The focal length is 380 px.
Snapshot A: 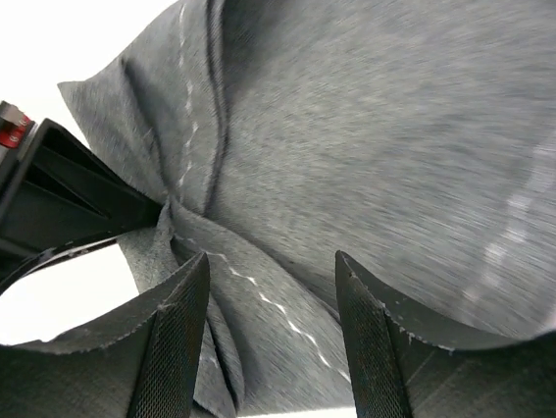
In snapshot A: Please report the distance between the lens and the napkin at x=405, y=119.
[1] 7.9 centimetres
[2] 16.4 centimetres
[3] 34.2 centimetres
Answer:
[2] 16.4 centimetres
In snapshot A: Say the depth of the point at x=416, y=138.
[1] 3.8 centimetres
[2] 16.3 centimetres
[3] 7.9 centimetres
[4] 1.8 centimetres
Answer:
[2] 16.3 centimetres
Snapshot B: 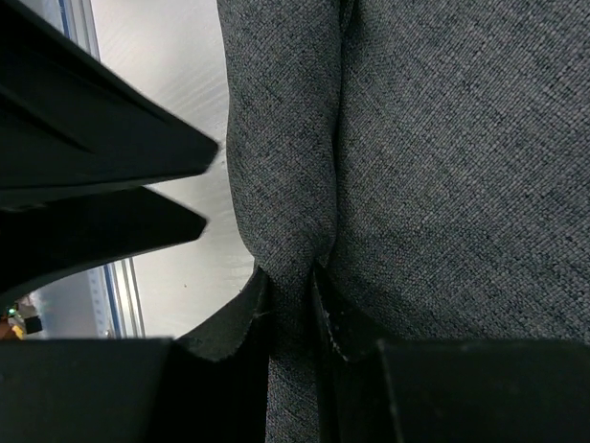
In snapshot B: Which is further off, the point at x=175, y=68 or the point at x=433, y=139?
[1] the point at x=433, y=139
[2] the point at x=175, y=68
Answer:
[2] the point at x=175, y=68
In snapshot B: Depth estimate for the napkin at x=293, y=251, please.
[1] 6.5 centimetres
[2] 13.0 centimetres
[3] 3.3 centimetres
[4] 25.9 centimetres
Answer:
[2] 13.0 centimetres
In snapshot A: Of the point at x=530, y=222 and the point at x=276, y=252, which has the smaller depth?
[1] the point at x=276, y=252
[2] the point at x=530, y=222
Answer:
[2] the point at x=530, y=222
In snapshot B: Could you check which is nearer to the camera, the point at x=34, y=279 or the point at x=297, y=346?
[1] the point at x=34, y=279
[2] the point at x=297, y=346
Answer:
[2] the point at x=297, y=346
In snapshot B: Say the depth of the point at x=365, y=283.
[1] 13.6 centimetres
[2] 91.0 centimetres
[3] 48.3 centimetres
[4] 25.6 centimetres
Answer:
[1] 13.6 centimetres
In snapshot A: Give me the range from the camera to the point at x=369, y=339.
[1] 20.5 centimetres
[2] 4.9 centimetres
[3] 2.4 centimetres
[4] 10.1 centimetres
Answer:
[4] 10.1 centimetres
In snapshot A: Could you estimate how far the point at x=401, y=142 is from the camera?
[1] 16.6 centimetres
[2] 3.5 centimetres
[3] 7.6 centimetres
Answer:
[1] 16.6 centimetres
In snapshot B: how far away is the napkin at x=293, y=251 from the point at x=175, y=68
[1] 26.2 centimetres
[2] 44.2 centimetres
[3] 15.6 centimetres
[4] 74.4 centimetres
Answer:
[3] 15.6 centimetres
